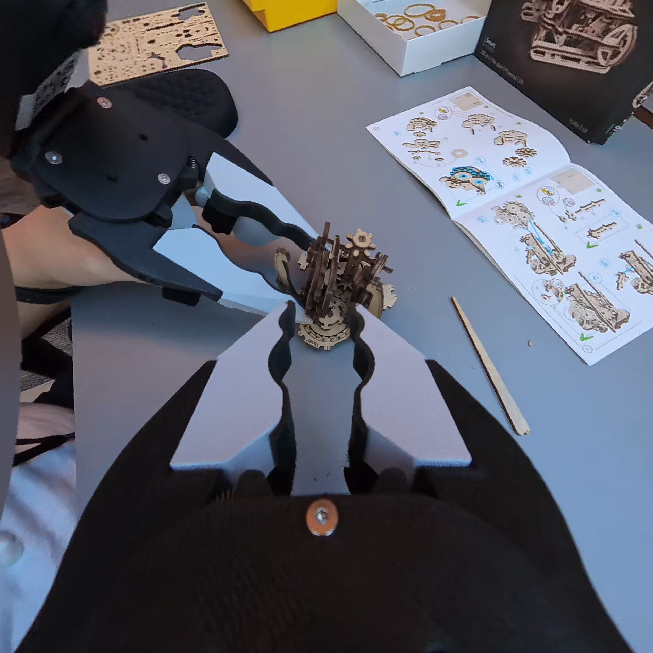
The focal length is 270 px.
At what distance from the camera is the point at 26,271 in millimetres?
178

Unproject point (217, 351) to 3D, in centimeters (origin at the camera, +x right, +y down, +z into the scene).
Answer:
(-8.3, 1.9, 21.0)

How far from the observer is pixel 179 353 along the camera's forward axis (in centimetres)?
21.1

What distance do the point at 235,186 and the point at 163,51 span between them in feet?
1.30

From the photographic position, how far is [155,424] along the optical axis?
7.2 cm

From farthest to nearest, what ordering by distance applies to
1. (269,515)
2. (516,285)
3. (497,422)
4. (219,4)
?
(219,4) → (516,285) → (497,422) → (269,515)

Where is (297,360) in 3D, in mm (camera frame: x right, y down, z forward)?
(-22, 26, 205)

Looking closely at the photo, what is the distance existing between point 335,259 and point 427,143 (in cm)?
22.1

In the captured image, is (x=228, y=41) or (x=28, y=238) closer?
(x=28, y=238)

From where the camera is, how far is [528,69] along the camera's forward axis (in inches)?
11.69

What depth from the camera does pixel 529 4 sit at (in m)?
0.27

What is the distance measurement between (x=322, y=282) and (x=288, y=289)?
35 millimetres

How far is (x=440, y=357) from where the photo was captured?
20.1 cm

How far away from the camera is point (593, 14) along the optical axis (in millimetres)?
235

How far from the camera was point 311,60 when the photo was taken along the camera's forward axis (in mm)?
358

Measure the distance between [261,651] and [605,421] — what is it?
239 mm

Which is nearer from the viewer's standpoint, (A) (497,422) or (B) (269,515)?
(B) (269,515)

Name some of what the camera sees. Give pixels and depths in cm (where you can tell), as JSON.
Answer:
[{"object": "loose wooden stick", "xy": [491, 367], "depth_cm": 19.3}, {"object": "open instruction booklet", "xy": [512, 212], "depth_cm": 24.4}, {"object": "black box", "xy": [565, 53], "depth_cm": 26.3}, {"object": "yellow box", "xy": [282, 14], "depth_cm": 37.6}, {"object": "punched wooden sheet", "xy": [155, 42], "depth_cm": 38.8}, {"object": "model", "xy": [335, 282]}]
